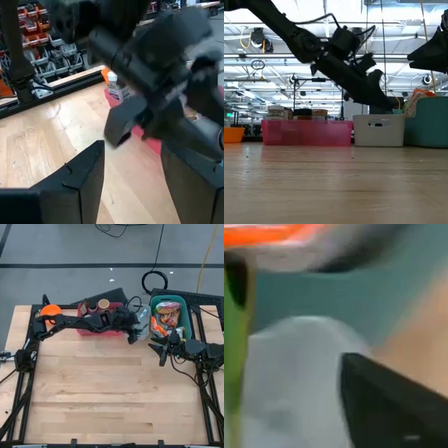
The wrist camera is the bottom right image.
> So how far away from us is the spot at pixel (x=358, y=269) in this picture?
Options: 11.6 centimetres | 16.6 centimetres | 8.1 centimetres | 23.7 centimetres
16.6 centimetres
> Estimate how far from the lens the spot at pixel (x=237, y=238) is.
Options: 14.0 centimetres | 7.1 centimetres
14.0 centimetres
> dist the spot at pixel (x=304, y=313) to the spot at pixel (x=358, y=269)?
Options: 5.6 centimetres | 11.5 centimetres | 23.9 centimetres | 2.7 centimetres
2.7 centimetres
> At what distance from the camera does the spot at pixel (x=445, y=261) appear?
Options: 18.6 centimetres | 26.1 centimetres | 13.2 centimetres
18.6 centimetres
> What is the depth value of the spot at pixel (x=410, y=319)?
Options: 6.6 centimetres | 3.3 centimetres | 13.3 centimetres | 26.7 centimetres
26.7 centimetres
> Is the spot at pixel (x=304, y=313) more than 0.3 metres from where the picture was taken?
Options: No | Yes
No
